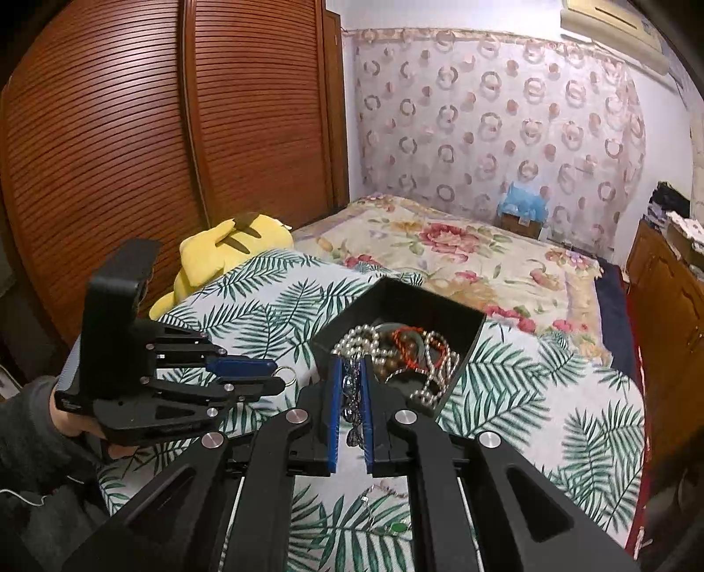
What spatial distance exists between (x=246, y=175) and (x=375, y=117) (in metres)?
1.511

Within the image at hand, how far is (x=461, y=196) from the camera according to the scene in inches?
73.93

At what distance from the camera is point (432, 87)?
1494mm

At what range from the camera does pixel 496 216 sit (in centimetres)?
175.8

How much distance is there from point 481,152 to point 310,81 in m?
1.303

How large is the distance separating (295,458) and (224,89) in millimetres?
1084

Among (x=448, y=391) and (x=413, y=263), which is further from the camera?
(x=413, y=263)

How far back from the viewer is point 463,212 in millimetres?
1938

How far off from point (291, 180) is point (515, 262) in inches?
41.14

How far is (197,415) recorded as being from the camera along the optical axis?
0.134 m

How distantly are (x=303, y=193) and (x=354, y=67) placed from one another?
59.49 inches

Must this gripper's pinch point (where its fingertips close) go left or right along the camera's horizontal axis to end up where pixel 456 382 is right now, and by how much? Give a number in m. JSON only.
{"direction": "right", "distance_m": 0.090}

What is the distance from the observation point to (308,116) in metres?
1.060

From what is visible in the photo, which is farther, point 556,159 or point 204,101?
point 556,159

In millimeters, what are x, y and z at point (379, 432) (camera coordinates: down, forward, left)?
(42, 77, -9)

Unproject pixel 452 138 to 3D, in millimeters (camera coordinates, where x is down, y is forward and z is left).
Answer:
(-1174, 1663, -757)

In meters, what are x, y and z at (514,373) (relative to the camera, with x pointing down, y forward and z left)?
(0.084, 0.252, -0.180)

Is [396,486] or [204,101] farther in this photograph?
[204,101]

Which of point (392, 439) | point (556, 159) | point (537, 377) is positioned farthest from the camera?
point (556, 159)

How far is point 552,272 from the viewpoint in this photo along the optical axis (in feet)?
2.965

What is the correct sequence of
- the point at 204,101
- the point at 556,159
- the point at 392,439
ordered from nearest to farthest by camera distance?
the point at 392,439, the point at 204,101, the point at 556,159

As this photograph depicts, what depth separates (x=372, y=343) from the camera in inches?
10.81

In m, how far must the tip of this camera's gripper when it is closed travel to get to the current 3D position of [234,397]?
0.097

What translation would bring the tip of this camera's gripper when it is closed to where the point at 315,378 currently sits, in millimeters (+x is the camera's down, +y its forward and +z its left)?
(49, 145, 39)

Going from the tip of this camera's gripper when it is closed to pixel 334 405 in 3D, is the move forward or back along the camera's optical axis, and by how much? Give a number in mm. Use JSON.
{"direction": "back", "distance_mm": 40}

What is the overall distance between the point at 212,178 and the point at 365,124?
1666mm

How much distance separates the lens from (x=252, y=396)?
7.14 inches
